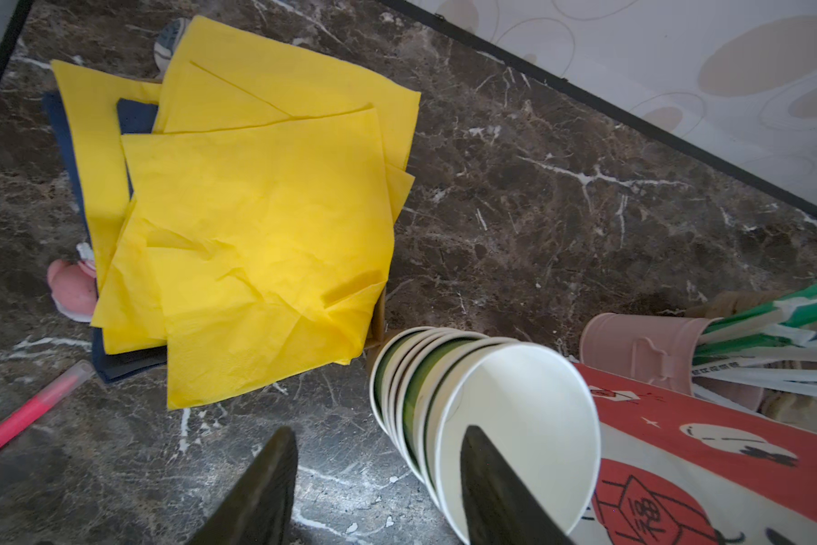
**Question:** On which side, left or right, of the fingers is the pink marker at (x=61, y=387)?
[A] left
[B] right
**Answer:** A

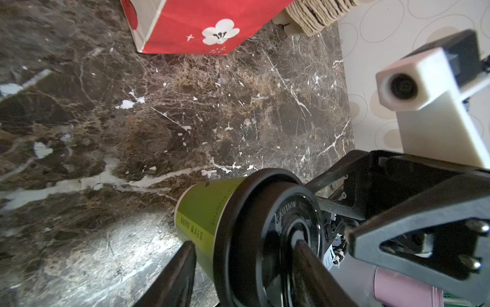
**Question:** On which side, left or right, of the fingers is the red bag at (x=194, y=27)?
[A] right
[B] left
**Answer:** B

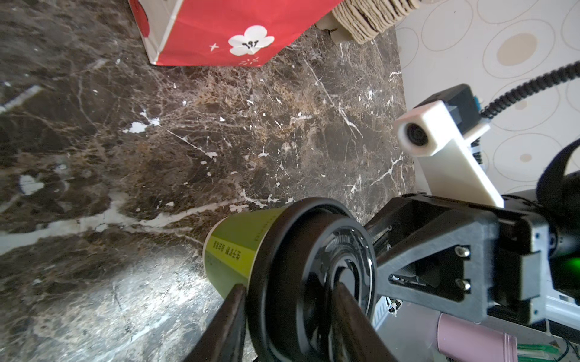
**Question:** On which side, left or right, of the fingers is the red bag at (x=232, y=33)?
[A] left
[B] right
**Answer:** A

